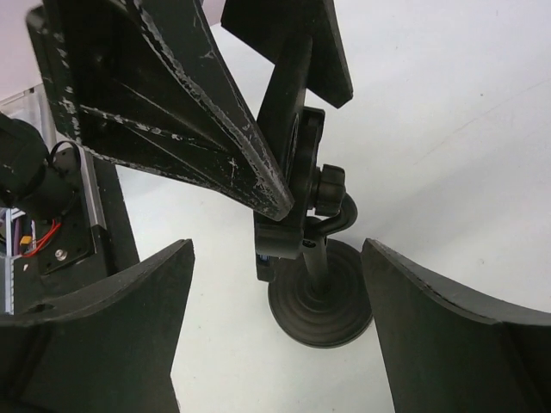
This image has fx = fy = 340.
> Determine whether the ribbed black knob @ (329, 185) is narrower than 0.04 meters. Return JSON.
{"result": true}
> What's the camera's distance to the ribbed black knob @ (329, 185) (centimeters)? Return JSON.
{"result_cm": 16.7}
